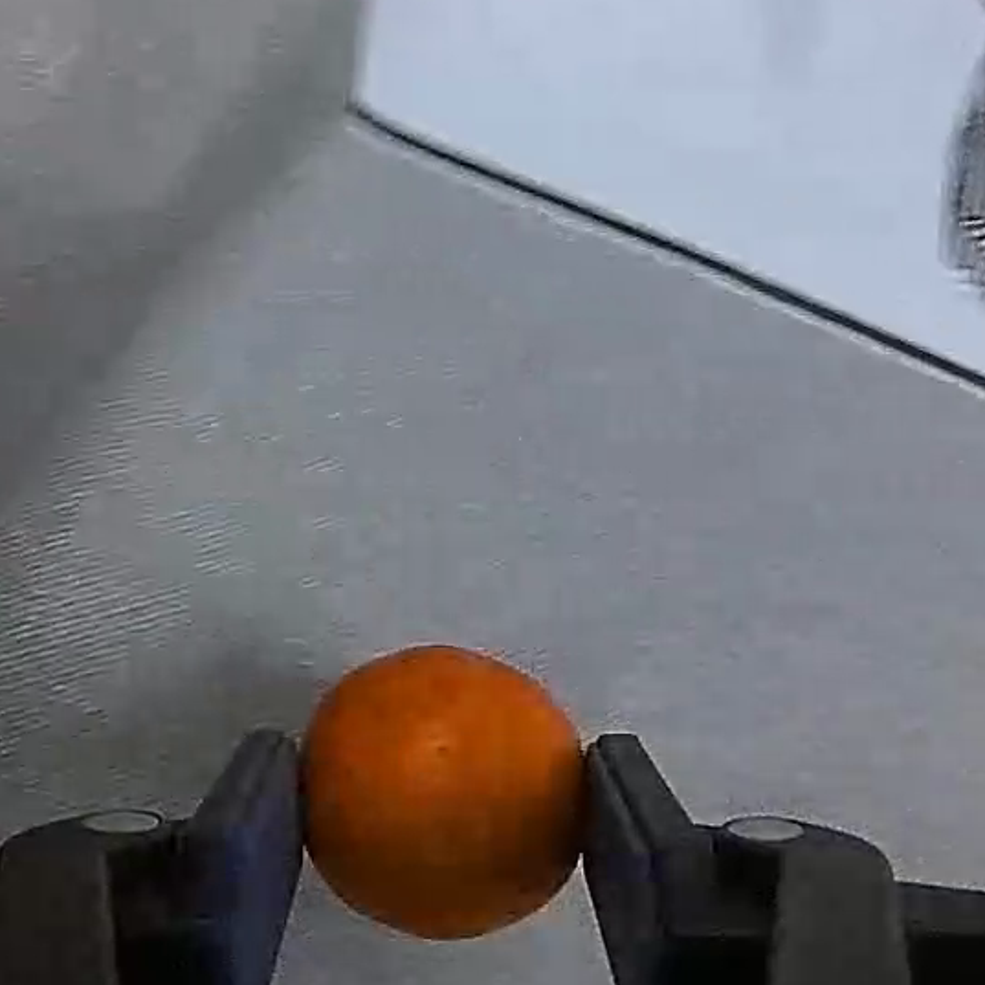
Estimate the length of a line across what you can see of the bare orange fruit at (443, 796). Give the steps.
True size ~ 3.4 cm
Opposite edges: (443, 646), (443, 938)
Apparent size = 938 - 646 = 292 px
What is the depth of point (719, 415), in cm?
29.2
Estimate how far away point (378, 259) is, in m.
0.288
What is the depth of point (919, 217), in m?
0.340
